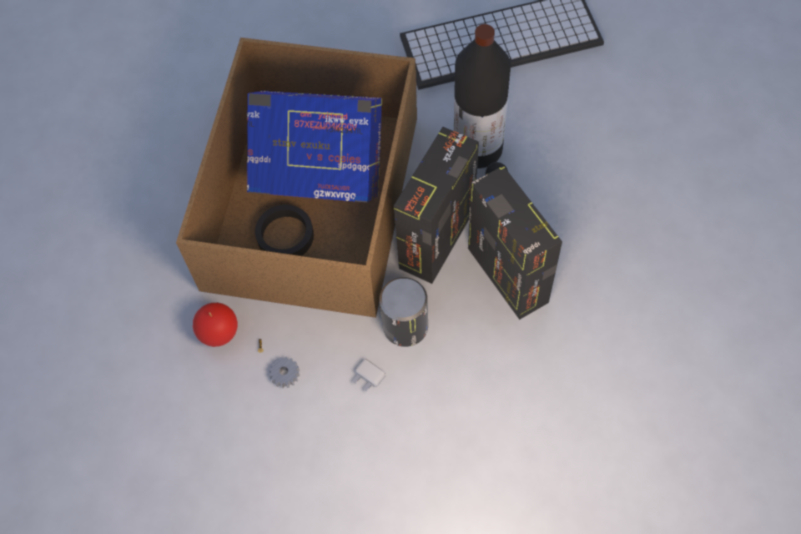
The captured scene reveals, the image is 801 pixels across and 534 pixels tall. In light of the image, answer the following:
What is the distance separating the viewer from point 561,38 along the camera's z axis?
1904 millimetres

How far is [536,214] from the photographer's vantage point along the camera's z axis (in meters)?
1.51

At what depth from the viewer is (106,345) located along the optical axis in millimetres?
1671

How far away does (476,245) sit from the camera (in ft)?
5.49

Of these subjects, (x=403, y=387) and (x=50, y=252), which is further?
(x=50, y=252)

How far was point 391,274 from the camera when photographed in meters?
1.71

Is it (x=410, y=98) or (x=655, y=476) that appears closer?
(x=655, y=476)

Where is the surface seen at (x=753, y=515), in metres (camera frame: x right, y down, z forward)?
(0.518, 0.365, 1.511)

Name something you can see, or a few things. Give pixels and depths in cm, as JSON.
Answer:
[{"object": "box", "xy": [512, 242], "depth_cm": 150.6}, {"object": "can", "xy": [404, 311], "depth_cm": 155.9}]

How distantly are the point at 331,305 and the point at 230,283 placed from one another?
0.546ft

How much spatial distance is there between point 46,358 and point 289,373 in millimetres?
402

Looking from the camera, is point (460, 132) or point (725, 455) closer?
point (725, 455)

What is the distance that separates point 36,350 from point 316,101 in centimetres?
61.0

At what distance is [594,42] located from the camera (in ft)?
6.24

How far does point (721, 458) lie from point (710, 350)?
0.18m

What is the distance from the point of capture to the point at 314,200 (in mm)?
1779

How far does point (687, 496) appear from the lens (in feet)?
5.01

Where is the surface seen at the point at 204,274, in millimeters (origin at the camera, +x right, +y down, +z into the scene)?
(-313, 11, 1643)
